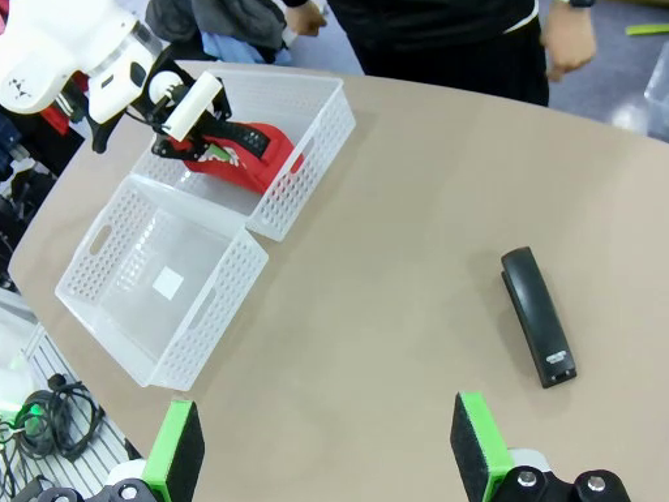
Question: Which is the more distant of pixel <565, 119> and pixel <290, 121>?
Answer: Pixel <290, 121>.

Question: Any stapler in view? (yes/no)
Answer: Yes.

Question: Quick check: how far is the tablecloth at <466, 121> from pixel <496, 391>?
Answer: No tablecloth in view.

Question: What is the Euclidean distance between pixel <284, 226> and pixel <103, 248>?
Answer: 12.2 inches.

